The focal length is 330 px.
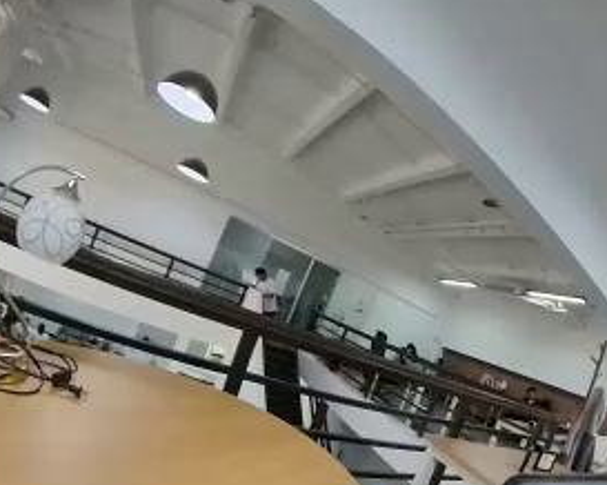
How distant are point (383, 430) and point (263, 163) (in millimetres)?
5069

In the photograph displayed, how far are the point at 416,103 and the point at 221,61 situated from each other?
147.58 inches

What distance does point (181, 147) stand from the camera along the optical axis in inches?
239.85

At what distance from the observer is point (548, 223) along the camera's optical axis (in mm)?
1778

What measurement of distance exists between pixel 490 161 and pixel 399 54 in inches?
28.06

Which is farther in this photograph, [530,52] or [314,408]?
[314,408]

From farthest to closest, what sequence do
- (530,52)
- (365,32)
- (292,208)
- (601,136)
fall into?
1. (292,208)
2. (601,136)
3. (530,52)
4. (365,32)

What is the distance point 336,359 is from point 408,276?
5480 millimetres

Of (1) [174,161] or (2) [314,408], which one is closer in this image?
(2) [314,408]

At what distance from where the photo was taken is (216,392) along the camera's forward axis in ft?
3.316

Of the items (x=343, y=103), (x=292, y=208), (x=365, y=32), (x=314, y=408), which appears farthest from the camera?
(x=292, y=208)

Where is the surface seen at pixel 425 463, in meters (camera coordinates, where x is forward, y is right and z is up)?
(1.174, 0.475, -0.954)

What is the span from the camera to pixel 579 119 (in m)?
1.853

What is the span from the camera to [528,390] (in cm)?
450.1

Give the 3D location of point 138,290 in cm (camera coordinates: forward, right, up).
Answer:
(118.8, -56.4, -13.8)

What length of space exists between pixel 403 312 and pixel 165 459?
6.111 meters

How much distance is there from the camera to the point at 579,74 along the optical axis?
169.2 cm

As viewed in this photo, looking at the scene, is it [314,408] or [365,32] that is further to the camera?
[314,408]

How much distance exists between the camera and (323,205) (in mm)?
6947

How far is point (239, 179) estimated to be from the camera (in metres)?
6.547

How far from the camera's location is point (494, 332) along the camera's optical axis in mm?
5458

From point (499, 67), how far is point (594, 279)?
1769mm

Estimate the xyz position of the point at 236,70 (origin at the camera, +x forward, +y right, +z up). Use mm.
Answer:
(4647, -957, 2252)
